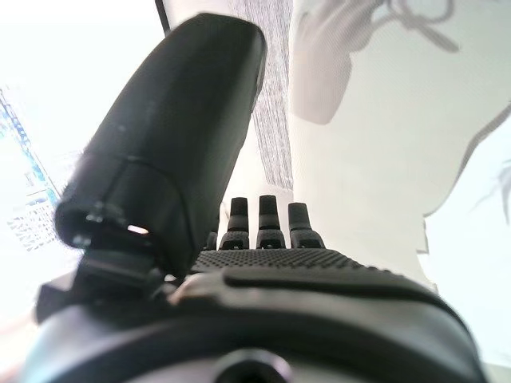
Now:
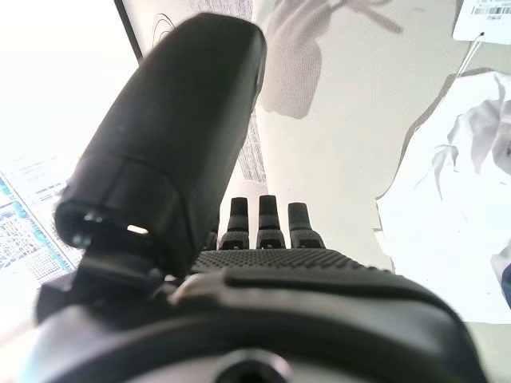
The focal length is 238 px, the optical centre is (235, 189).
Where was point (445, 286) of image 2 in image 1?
[499, 321]
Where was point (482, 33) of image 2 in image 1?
out of view
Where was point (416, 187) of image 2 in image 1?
[475, 205]
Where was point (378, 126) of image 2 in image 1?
[434, 134]
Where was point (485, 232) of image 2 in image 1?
out of view
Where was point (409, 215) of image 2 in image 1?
[464, 238]
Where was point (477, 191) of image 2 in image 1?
out of view
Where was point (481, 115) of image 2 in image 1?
out of view
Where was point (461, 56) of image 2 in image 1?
out of view
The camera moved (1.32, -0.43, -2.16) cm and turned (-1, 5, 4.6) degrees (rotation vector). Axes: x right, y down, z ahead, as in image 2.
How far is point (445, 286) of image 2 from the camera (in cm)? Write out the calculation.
Same point in image 1: (499, 321)
Lens distortion: too large to triangulate
Depth by eye ≈ 33.4 cm
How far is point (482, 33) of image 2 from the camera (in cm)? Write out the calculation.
Same point in image 1: out of view, so can't triangulate
Depth by eye ≈ 24.5 cm
